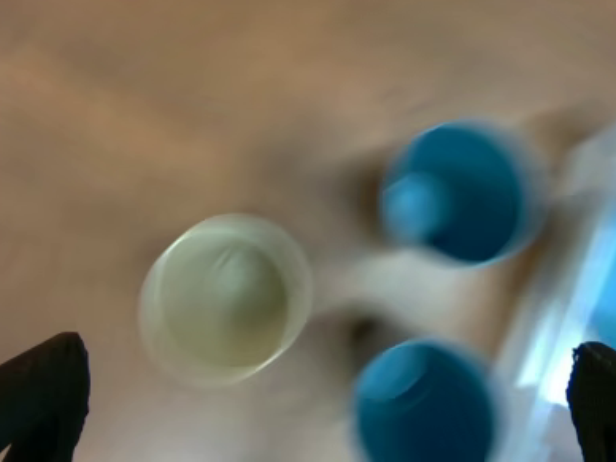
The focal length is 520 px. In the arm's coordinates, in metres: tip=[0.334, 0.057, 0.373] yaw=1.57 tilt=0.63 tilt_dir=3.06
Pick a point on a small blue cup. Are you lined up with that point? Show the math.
Small blue cup: pixel (461, 186)
Spot straight below the gripper: (307, 285)
Offset right in the image ~ 0.125 m
Offset up in the image ~ 0.084 m
Image right, in the arm's axes = (cos(yaw), sin(yaw)) = (cos(1.57), sin(1.57)) = (0.001, 1.000)
Image up, in the arm's axes = (-sin(yaw), cos(yaw)) = (-1.000, 0.001)
Move = offset right * image right + offset up * image up = 0.125 * (0.001, 1.000) + 0.084 * (-1.000, 0.001) = (-0.084, 0.125) m
Goal = tip + move = (0.334, 0.057) + (-0.084, 0.125) = (0.250, 0.182) m
Distance to move = sqrt((-0.084)**2 + 0.125**2) = 0.151 m
Lined up (within 0.02 m)? 0.151 >= 0.02, so no
